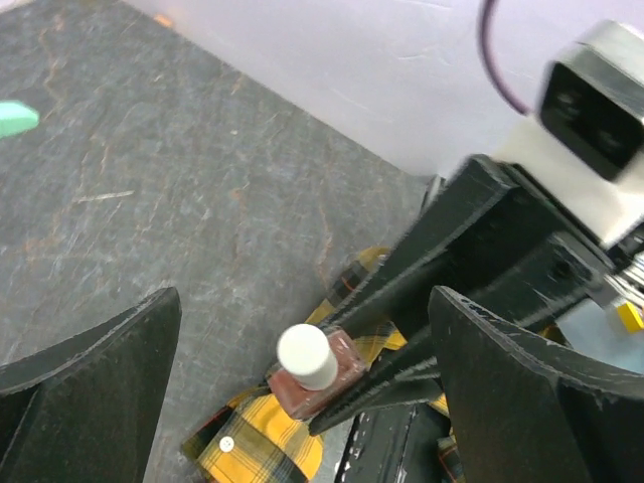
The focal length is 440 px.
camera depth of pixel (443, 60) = 69 cm.
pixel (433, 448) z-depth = 51 cm.
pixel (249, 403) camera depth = 41 cm.
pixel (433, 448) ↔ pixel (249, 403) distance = 24 cm.
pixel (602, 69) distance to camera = 14 cm.
